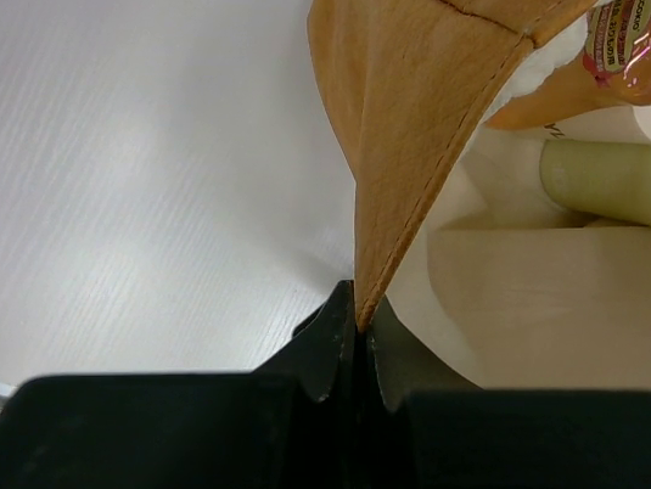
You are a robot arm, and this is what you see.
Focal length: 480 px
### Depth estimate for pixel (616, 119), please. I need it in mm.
Approximately 263 millimeters.

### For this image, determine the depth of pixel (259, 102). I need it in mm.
Pixel (259, 102) sits about 319 millimeters away.

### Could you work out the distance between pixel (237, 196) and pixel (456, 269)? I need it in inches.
It's about 6.2 inches.

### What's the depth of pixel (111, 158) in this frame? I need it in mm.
Roughly 304 millimeters from the viewpoint.

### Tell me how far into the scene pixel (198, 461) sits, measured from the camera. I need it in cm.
I'd estimate 3.3 centimeters.

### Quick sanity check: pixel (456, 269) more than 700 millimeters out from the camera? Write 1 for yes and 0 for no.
0

